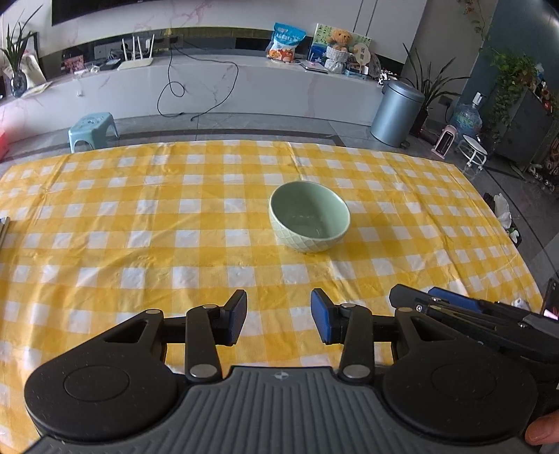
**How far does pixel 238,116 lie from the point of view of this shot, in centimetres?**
The depth is 131.9 cm.

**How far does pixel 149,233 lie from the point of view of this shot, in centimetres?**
The depth is 29.1 cm.

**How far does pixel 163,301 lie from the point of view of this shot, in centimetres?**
The depth is 24.3 cm.

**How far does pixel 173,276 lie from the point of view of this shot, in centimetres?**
The depth is 26.3 cm.

